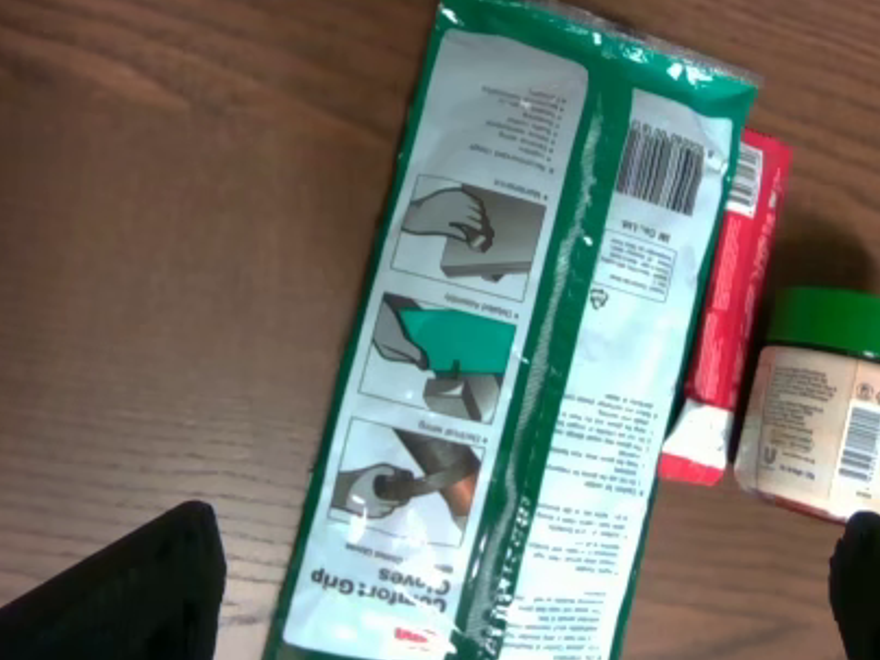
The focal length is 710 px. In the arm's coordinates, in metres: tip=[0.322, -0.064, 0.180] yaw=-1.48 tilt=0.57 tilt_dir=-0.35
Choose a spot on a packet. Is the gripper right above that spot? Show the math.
Packet: pixel (456, 589)
Spot straight below the gripper: (407, 415)
Error right in the picture: about 0.019 m
Error up in the picture: about -0.065 m
Picture right, in the arm's axes = (cos(yaw), sin(yaw)) = (cos(-1.48), sin(-1.48)) = (0.091, -0.996)
Picture up, in the arm's axes = (-sin(yaw), cos(yaw)) = (0.996, 0.091)
Move = error right * picture right + error up * picture up = 0.019 * (0.091, -0.996) + (-0.065) * (0.996, 0.091) = (-0.063, -0.025) m
Goal = tip + move = (0.322, -0.064) + (-0.063, -0.025) = (0.259, -0.089) m
Length of the move = sqrt((-0.063)^2 + (-0.025)^2) = 0.068 m
Lined up (within 0.02 m)? 0.068 >= 0.02, so no
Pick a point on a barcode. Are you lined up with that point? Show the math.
Barcode: pixel (658, 166)
Spot straight below the gripper: (407, 415)
Error right in the picture: about 0.098 m
Error up in the picture: about 0.099 m
Picture right, in the arm's axes = (cos(yaw), sin(yaw)) = (cos(-1.48), sin(-1.48)) = (0.091, -0.996)
Picture up, in the arm's axes = (-sin(yaw), cos(yaw)) = (0.996, 0.091)
Move = error right * picture right + error up * picture up = 0.098 * (0.091, -0.996) + 0.099 * (0.996, 0.091) = (0.108, -0.089) m
Goal = tip + move = (0.322, -0.064) + (0.108, -0.089) = (0.430, -0.153) m
Length of the move = sqrt(0.108^2 + (-0.089)^2) = 0.140 m
Lined up (within 0.02 m)? 0.140 >= 0.02, so no
